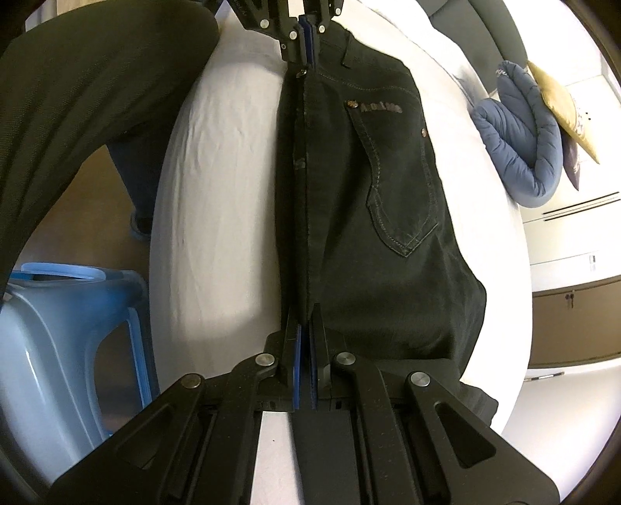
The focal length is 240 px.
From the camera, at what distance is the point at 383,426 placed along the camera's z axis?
0.162ft

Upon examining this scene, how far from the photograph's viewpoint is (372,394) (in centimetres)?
6.2

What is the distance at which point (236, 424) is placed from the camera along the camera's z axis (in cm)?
5.1

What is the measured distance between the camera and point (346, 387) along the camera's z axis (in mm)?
74

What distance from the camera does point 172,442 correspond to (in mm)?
42

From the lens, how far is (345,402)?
0.228 ft
